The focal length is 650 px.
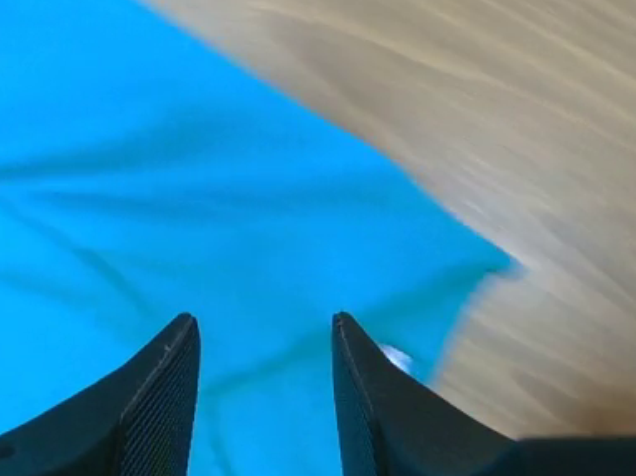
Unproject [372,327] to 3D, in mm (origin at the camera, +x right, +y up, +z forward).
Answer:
(22, -36, 262)

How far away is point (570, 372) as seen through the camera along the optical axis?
261 mm

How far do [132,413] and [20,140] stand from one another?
197 millimetres

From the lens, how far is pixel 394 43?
252 millimetres

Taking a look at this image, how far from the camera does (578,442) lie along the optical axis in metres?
0.035

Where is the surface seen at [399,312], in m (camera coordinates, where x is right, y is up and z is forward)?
(0.032, -0.030, 0.261)

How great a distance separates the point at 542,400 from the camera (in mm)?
263

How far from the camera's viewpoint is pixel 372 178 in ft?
0.840

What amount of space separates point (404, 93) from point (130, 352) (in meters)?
0.150

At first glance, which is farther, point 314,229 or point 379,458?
point 314,229

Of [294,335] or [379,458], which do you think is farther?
[294,335]

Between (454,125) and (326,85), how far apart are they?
5.2 centimetres

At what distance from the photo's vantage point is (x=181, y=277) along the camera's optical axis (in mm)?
257

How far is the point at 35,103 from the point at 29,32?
0.090 feet

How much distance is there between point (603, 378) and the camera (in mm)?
261

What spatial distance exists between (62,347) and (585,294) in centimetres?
21.0

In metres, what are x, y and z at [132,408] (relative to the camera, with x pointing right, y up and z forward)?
(-0.026, -0.024, 0.091)

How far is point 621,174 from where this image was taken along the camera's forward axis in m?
0.253

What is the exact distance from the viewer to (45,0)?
0.248m
